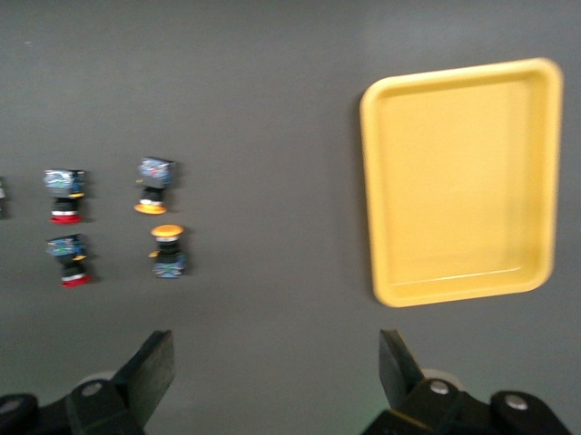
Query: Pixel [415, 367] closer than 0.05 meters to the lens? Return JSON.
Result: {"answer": false}
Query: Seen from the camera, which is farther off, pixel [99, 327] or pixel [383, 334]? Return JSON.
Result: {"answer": "pixel [99, 327]"}
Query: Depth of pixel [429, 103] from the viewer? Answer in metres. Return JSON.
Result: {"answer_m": 0.487}
